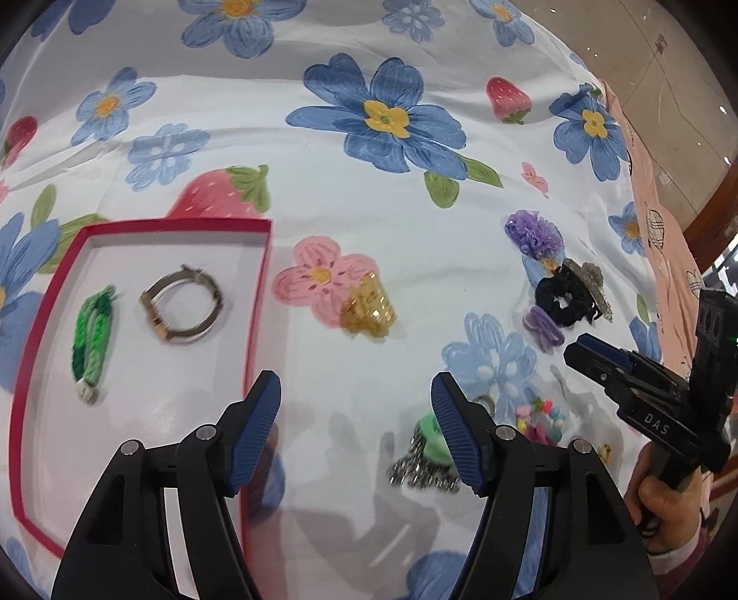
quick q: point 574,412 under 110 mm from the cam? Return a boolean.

false

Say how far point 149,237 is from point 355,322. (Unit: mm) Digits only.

198

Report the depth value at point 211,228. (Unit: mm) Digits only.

207

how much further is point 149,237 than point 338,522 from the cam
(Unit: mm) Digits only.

71

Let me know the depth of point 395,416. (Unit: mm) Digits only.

174

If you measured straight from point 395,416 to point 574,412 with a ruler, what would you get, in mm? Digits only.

190

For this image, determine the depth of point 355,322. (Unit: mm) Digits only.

204

